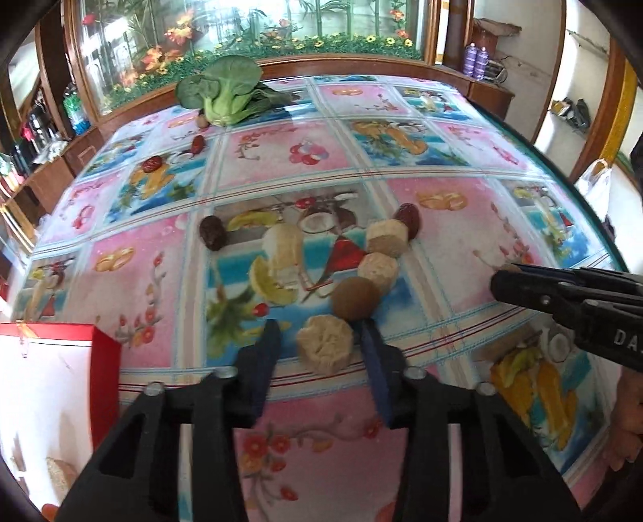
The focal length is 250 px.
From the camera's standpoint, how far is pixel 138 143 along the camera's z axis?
0.30 m

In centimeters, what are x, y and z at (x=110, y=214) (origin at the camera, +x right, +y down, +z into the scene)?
(-22.9, -5.6, 19.6)

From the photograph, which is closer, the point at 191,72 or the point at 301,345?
the point at 301,345

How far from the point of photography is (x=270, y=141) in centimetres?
24.9

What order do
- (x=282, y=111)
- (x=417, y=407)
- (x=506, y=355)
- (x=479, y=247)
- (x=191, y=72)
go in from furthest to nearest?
(x=191, y=72)
(x=282, y=111)
(x=479, y=247)
(x=506, y=355)
(x=417, y=407)

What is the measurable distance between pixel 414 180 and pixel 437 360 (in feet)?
0.51

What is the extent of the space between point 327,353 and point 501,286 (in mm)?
103

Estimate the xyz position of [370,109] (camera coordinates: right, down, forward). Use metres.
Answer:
(0.077, -0.231, 0.310)

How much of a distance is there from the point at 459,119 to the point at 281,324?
432 millimetres

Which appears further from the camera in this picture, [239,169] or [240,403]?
[239,169]

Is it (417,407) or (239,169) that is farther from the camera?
(239,169)

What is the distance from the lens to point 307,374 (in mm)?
114

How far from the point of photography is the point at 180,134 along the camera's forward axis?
294 mm

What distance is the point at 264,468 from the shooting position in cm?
8.5

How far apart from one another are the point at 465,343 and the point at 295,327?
9.8 centimetres

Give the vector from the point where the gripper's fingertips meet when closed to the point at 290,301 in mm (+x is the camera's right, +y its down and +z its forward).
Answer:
(-16, -14, 8)

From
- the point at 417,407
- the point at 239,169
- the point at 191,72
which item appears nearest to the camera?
the point at 417,407

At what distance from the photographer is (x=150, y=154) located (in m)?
0.27

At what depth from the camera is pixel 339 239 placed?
0.536ft

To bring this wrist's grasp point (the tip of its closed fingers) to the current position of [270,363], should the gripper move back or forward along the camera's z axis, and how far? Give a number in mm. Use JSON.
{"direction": "back", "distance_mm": 35}

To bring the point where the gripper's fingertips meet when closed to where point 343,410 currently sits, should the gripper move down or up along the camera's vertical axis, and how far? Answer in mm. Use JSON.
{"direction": "down", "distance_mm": 35}

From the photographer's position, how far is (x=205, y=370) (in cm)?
11.4

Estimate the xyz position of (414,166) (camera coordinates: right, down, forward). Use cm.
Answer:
(9.3, -9.7, 21.6)

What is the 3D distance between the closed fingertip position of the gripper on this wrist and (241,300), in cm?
4.8

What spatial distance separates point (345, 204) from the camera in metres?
0.18

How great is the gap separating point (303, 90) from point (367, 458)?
0.47m

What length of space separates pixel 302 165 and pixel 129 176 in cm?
23.4
